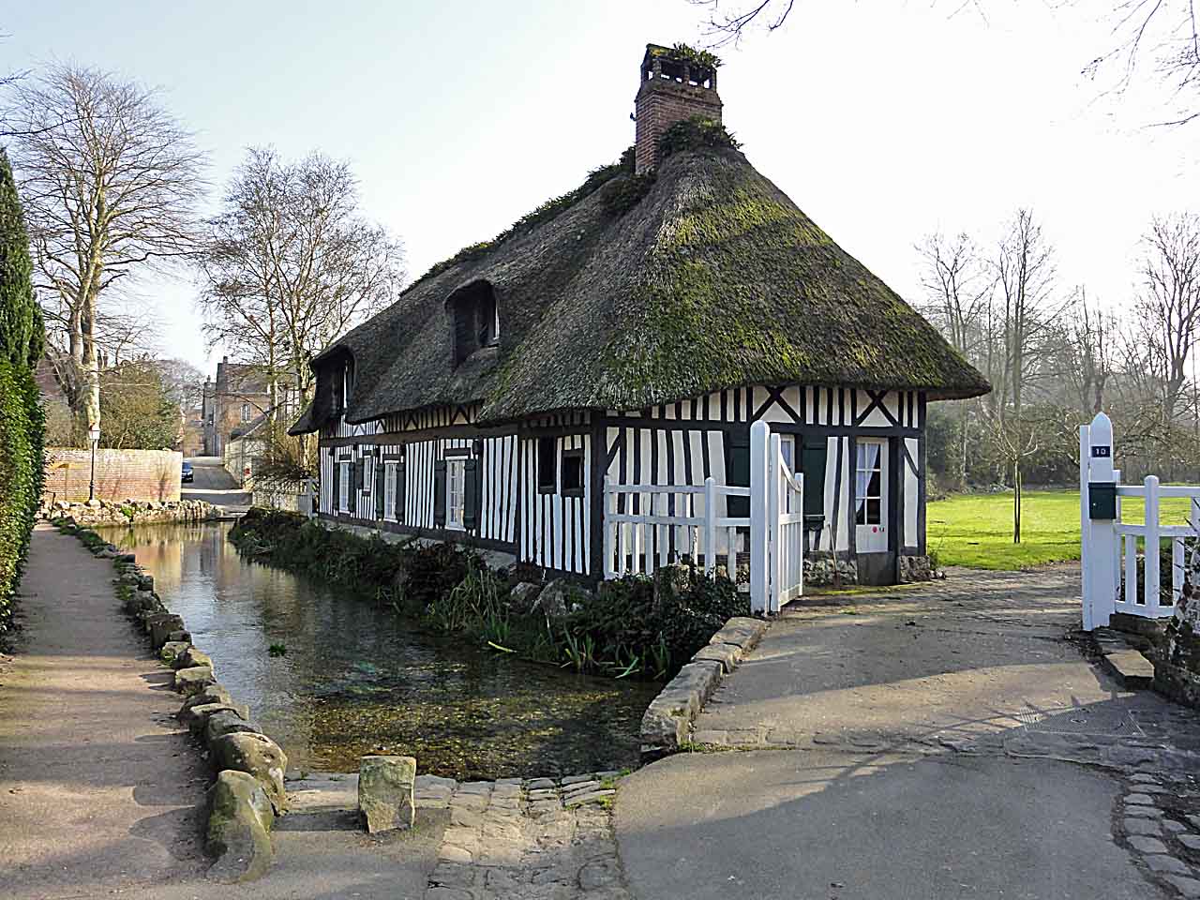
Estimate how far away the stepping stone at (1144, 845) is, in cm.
365.6
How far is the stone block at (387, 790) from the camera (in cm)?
429.3
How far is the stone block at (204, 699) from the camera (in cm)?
620.3
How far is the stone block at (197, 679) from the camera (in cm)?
685.2
